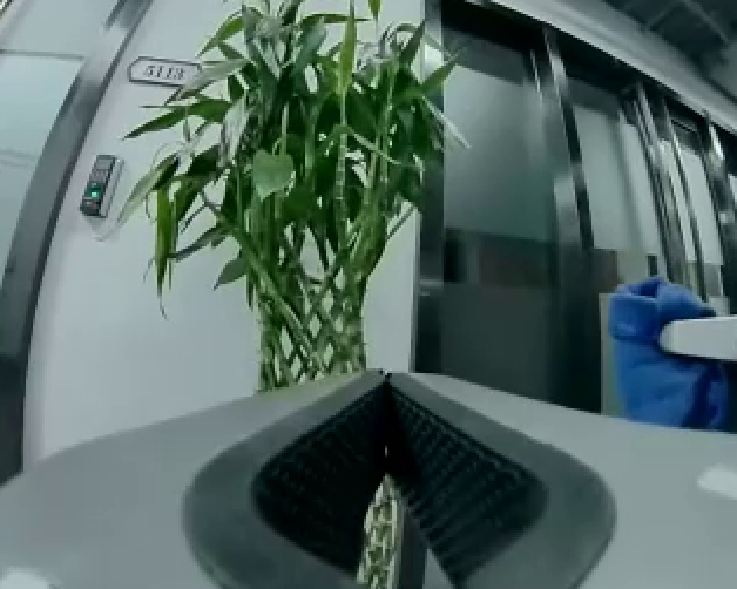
Q1. What's the distance from my viewpoint to the cloth near 651,386?
A1. Approx. 9.3 inches.

Q2. If I'm looking through this camera, how far away is point 372,184?
A2. Approx. 24.1 inches.

Q3. depth of point 536,62 relative to point 78,172, how much more
A3. Approx. 21.2 inches.

Q4. Given point 191,106 and point 88,350, return the one closer to the camera.
A4. Point 191,106.

Q5. Find the distance between point 559,329 and the camera.
A5. Approx. 51.8 inches.

